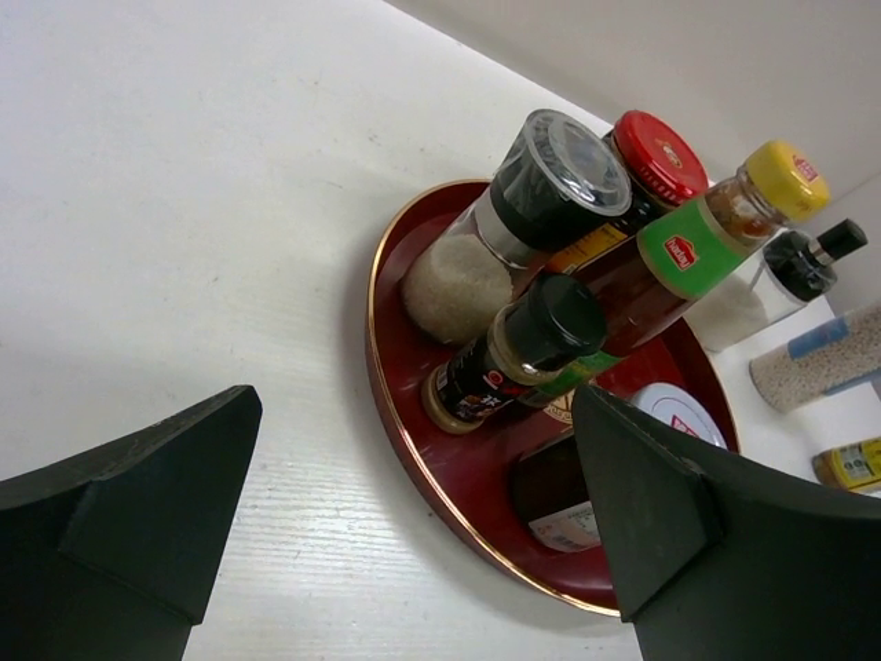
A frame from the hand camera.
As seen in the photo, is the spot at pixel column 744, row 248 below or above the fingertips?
above
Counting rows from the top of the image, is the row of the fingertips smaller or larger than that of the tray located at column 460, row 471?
smaller
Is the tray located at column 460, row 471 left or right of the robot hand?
right
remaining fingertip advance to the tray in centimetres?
about 4.6 cm
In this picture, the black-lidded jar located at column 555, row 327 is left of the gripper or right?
right
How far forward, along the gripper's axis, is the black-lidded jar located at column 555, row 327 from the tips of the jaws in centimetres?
about 6.1 cm
